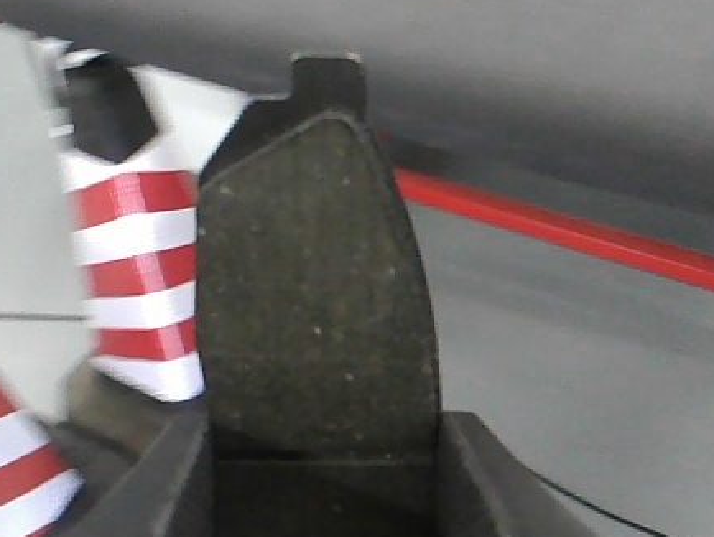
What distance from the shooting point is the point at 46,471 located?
110.5 cm

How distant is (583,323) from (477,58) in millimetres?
932

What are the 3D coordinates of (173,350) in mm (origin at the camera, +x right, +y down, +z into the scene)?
(-283, 126, 1240)

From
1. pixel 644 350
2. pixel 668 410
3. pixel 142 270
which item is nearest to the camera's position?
pixel 142 270

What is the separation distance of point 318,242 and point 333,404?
0.079 feet

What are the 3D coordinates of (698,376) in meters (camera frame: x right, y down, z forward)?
(0.582, 0.185, 1.422)

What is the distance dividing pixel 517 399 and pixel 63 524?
0.76 meters

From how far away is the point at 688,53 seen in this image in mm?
670

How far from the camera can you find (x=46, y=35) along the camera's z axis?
88.3 cm

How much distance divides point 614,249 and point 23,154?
1430 mm

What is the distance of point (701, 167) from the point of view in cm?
59.2

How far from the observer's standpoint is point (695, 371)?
1431mm

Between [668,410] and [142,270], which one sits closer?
[142,270]

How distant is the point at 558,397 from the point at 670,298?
330 mm

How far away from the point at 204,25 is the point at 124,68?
0.28 metres

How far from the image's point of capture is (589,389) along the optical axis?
55.68 inches

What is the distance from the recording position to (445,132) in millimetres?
701

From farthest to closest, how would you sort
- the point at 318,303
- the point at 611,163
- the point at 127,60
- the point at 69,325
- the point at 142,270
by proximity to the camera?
1. the point at 69,325
2. the point at 142,270
3. the point at 127,60
4. the point at 611,163
5. the point at 318,303

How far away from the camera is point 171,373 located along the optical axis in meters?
1.26

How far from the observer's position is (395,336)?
119 mm

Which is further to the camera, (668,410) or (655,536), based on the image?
(668,410)

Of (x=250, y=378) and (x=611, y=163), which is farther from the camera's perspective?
(x=611, y=163)

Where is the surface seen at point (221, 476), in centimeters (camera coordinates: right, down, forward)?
(-2.0, 3.1, 12.1)
